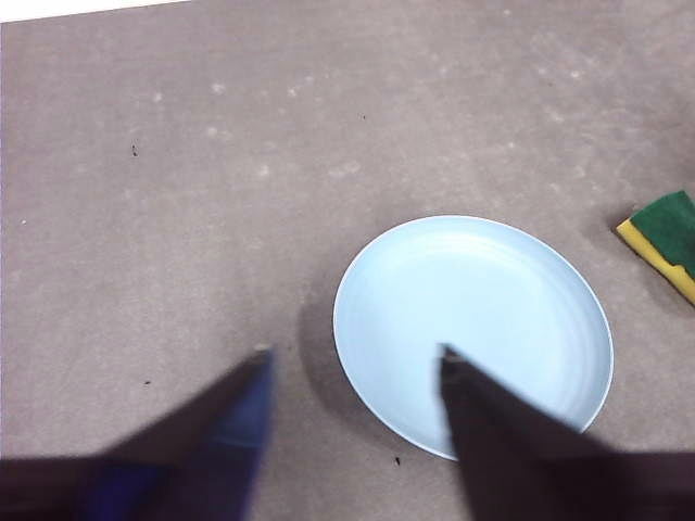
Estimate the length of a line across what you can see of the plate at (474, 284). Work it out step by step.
Physical span ≈ 20.3 cm
Opposite edges: (340, 360), (598, 303)
Span in the image = √((598 − 340)² + (360 − 303)²) = 264 px
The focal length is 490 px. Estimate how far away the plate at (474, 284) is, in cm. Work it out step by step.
Distance = focal length × physical span / span in the image = 490 × 20.3 / 264 = 37.7 cm
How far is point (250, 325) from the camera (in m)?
0.383
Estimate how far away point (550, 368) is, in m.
0.364
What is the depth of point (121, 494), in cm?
6.1
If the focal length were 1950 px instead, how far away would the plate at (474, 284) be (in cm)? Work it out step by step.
Distance = focal length × physical span / span in the image = 1950 × 20.3 / 264 = 149.9 cm
